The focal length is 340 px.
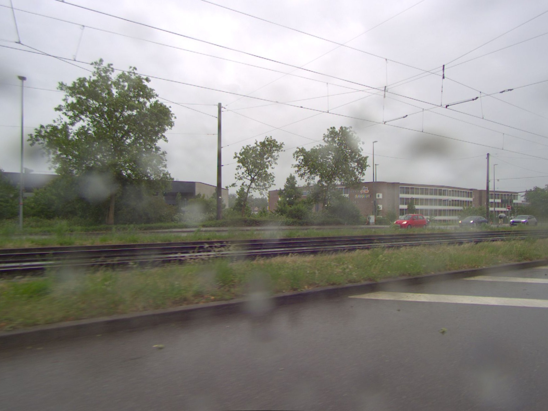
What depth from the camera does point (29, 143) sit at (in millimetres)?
25894

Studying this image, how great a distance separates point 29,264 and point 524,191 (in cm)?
9579

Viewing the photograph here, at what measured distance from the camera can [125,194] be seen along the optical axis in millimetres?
32602

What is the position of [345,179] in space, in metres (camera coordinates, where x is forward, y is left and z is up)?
(37.48, -7.84, 2.78)

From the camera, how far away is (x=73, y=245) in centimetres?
1088

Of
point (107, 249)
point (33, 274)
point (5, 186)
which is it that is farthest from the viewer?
point (5, 186)

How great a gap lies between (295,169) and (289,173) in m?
9.65

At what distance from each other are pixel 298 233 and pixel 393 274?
9.85m

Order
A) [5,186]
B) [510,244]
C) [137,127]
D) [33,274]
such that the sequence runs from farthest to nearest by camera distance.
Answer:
[5,186]
[137,127]
[510,244]
[33,274]

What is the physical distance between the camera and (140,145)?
3042 centimetres

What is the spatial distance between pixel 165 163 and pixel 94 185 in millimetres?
6134

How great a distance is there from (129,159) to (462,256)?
2454cm

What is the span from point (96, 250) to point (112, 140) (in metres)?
17.5

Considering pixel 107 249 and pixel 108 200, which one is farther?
pixel 108 200

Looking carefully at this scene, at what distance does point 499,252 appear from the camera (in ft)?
32.0

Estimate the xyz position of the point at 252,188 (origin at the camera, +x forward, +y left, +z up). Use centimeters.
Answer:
(3432, 222, 163)

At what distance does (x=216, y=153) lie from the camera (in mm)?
33061

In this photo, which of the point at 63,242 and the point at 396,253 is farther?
the point at 63,242

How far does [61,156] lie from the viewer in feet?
81.8

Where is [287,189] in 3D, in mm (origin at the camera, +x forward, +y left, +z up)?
(48759, -1923, 2208)

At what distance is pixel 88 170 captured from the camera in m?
26.5

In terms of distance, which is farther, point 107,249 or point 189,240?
point 189,240

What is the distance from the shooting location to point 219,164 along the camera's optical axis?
33.0m
